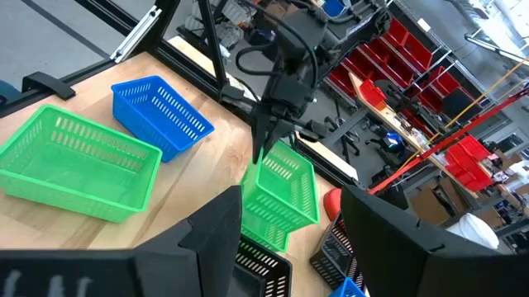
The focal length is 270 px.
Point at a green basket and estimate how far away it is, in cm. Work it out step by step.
Location: (78, 167)
Opposite edges: (65, 208), (89, 121)
Apparent span = sqrt((89 - 65)^2 + (208 - 121)^2) = 90 px
Actual span ≈ 11.4 cm
Distance = focal length * actual span / apparent span = 270 * 11.4 / 90 = 34.2 cm
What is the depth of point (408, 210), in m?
3.268
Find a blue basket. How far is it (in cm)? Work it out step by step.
Location: (153, 111)
Opposite edges: (122, 83), (190, 145)
Apparent span = sqrt((190 - 122)^2 + (145 - 83)^2) = 92 px
Actual span ≈ 15.6 cm
Distance = focal length * actual span / apparent span = 270 * 15.6 / 92 = 45.8 cm
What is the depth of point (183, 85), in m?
0.632
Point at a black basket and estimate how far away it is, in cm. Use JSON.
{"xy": [261, 277], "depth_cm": 41.4}
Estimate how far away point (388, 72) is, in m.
3.613
